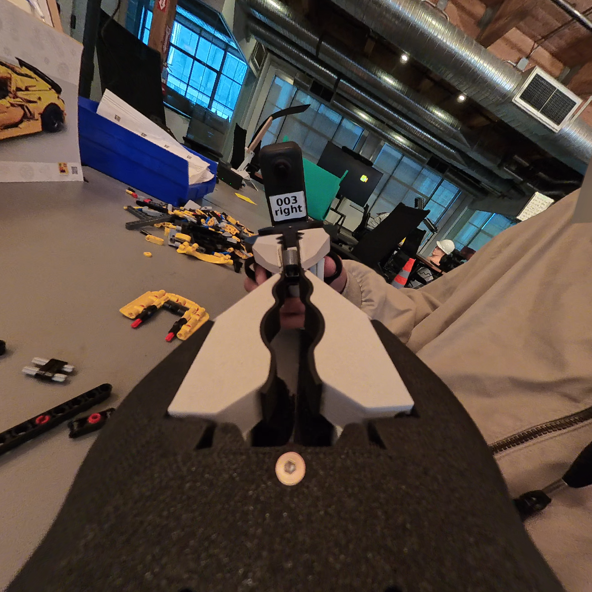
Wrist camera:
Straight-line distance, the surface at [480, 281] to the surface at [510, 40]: 4.66 m.
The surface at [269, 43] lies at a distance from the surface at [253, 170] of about 3.55 m.
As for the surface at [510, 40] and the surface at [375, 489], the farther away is the surface at [510, 40].
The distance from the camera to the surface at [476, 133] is 4.34 m.
